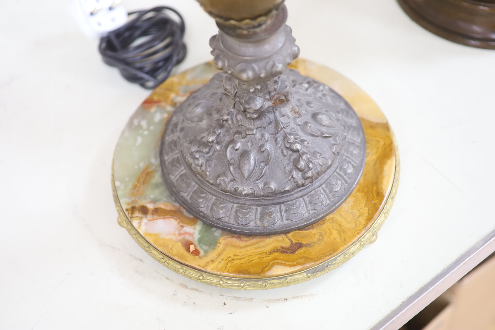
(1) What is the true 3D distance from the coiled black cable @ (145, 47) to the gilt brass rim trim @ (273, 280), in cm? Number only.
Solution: 23.7
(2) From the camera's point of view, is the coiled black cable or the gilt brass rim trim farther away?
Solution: coiled black cable
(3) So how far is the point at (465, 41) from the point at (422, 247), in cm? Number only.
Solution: 20.0
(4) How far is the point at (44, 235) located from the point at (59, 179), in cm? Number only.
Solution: 4.8
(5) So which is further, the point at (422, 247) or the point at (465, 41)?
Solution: point at (465, 41)
